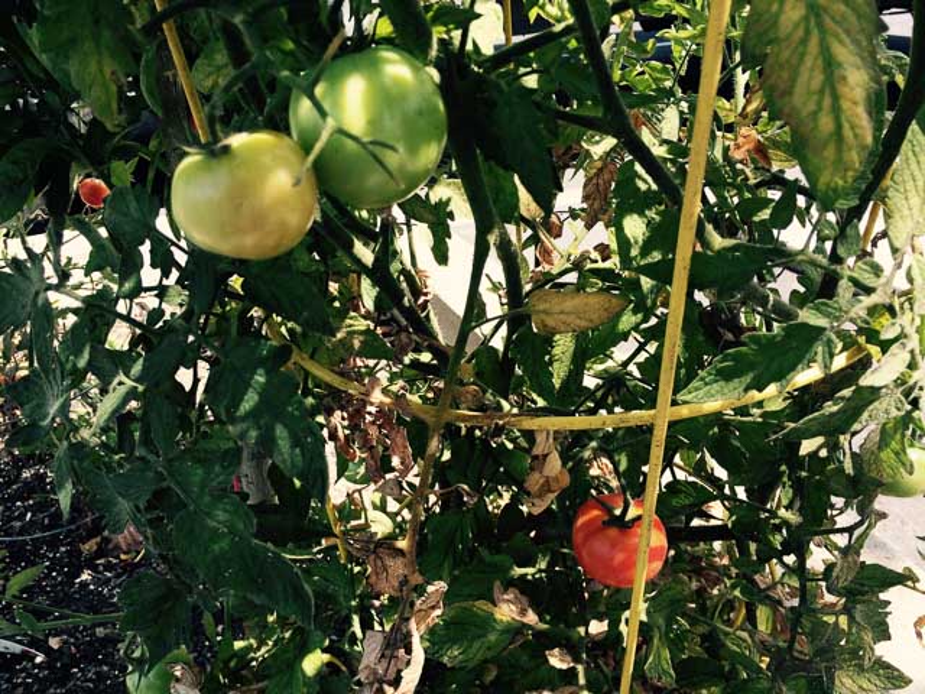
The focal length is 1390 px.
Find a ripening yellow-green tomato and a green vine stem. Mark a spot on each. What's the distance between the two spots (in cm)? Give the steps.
Ripening yellow-green tomato: pixel (246, 195), depth ≈ 55.5 cm
Green vine stem: pixel (469, 315), depth ≈ 74.5 cm
Offset across the image ≈ 10.0 cm
Depth offset = 74.5 − 55.5 = 19.0 cm
Straight-line distance = √(offset across the image² + depth offset²) = √(10.0² + 19.0²) = 21.5 cm
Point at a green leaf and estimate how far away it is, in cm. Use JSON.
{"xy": [268, 409], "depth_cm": 67.9}
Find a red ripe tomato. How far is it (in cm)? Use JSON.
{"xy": [614, 542], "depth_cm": 92.1}
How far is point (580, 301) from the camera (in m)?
0.779
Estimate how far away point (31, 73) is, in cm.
85.3
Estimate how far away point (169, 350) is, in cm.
71.4
